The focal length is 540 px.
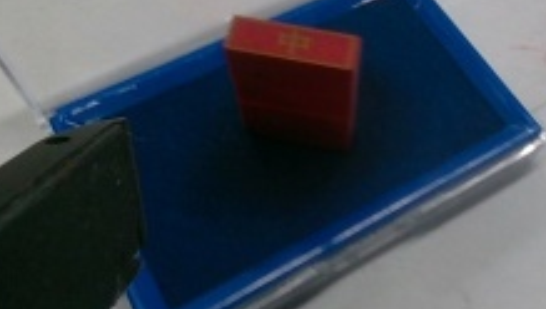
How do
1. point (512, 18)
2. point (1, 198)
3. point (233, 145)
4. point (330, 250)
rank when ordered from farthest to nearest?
point (512, 18)
point (233, 145)
point (330, 250)
point (1, 198)

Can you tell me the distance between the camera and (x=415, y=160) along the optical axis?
16.3 cm

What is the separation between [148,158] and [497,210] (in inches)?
4.39

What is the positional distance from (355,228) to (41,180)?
98mm

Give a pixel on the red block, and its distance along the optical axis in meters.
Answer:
[292, 80], 0.150 meters

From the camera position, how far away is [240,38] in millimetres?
148

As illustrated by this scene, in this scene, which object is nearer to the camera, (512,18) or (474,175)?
(474,175)

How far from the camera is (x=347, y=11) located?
0.19 m

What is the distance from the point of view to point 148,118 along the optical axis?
0.18 m

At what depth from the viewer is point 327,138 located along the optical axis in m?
0.17

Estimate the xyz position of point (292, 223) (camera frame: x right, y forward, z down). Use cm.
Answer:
(0.6, 15.8, 2.0)

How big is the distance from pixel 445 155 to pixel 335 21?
0.06 meters

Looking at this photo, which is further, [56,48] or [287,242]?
[56,48]

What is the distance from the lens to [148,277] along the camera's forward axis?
155 mm

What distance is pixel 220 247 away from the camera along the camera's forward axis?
0.515ft

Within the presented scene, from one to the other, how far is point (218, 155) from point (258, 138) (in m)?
0.01

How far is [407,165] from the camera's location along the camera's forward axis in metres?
0.16

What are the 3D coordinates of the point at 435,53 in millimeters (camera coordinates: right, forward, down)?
(56, 182, -35)
